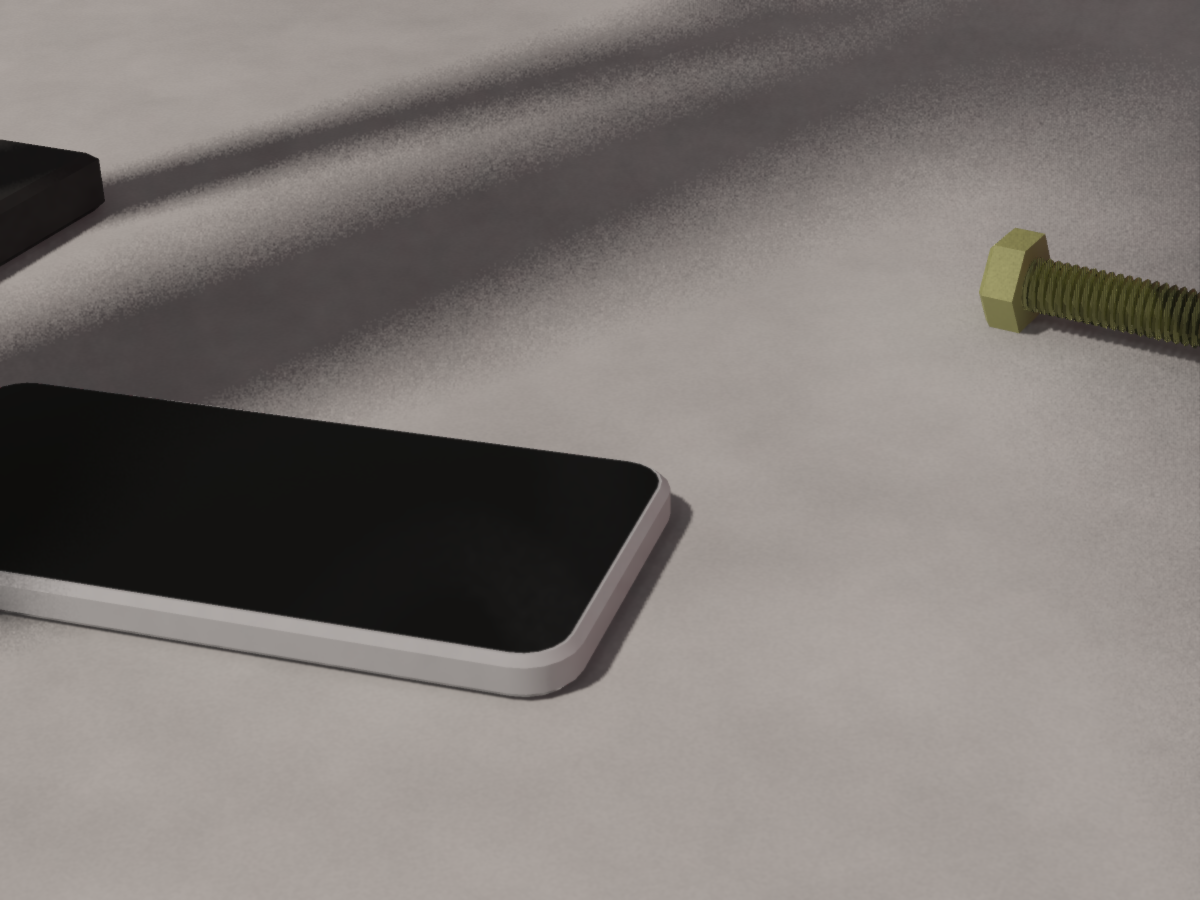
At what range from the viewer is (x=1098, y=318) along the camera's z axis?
0.45 metres

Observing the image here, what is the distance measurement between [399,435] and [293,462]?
21 millimetres

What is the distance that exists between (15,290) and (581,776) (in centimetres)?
22.5

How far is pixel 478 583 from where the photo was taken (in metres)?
0.36

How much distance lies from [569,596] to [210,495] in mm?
74

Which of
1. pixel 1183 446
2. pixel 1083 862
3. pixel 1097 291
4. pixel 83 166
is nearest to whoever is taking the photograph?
pixel 1083 862

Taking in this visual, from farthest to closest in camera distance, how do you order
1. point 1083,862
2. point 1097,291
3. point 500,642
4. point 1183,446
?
point 1097,291, point 1183,446, point 500,642, point 1083,862

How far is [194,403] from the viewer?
42.3cm

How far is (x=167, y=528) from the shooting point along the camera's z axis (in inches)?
15.00

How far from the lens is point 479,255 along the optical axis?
503 millimetres

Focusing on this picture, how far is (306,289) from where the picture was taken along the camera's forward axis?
48.9 centimetres

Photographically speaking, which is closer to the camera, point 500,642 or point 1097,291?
point 500,642

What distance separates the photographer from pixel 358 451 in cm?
40.4

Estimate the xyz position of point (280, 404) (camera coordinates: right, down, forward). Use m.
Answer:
(-0.064, -0.009, 0.440)

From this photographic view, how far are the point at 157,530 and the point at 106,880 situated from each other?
0.09 m

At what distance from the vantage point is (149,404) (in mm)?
423

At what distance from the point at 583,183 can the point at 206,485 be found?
0.18 metres

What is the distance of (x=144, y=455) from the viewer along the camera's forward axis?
0.41m

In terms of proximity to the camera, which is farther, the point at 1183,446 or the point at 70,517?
the point at 1183,446

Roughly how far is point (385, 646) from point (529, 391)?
0.342ft

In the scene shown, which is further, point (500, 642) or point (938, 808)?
point (500, 642)

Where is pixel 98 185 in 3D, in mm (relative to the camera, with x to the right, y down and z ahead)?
(-122, -64, 530)

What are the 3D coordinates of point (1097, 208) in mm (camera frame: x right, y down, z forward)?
(118, -57, 519)
